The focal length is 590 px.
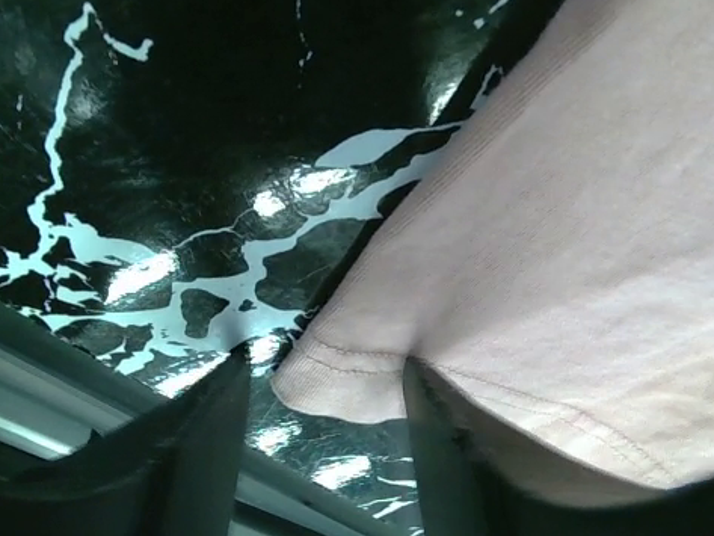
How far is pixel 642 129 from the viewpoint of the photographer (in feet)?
0.34

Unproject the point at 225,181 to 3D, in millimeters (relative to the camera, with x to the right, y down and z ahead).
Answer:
(-24, -15, 105)

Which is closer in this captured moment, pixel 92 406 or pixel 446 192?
pixel 446 192

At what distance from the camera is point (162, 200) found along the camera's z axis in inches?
4.19

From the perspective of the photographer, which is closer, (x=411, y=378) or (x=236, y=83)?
(x=236, y=83)

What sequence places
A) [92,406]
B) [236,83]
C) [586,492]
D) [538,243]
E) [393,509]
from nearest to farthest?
[586,492]
[236,83]
[538,243]
[92,406]
[393,509]

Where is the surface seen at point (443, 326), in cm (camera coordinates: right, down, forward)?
(2.0, 1.4, 14.1)

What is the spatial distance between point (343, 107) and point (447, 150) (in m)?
0.02

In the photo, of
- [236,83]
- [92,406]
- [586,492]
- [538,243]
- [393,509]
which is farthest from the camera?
[393,509]

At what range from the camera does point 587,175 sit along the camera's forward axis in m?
0.11

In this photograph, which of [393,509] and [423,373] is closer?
[423,373]

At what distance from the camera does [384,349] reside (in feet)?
0.48

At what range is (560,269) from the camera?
0.425 feet

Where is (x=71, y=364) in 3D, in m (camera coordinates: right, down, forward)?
(-0.071, 0.024, 0.142)

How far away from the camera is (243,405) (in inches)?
5.78

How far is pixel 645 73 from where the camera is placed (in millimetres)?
95

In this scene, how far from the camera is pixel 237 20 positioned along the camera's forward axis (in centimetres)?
8.4

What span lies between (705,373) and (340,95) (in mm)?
134

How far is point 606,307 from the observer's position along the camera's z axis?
0.462 feet

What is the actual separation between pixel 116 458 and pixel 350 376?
0.08 metres

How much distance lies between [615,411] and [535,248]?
84mm

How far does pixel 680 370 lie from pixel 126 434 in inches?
5.74

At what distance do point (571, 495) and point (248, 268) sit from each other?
0.08 meters
